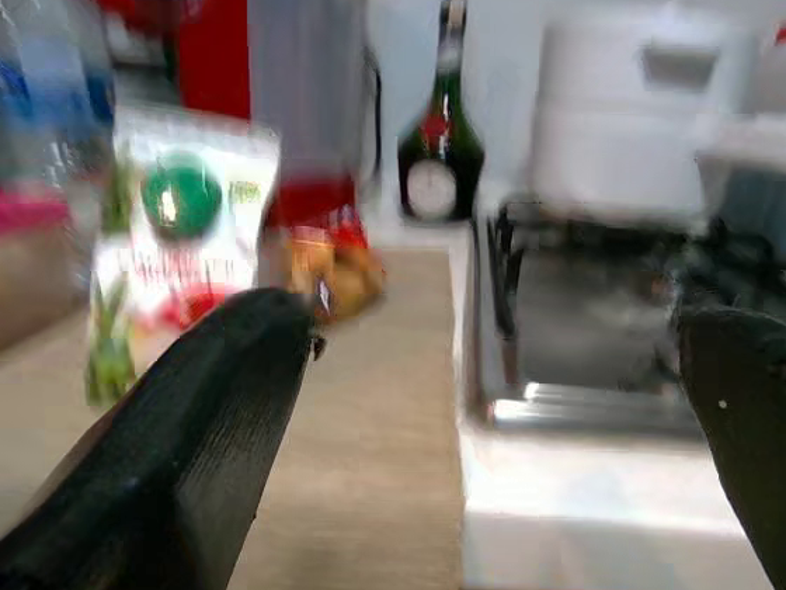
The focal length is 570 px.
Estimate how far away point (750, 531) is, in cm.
8.2
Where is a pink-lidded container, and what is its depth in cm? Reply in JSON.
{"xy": [38, 292], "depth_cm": 28.5}
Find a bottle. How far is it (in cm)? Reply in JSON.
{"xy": [441, 155], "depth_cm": 61.1}
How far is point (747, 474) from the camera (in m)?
0.082
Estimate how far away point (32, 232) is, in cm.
27.6
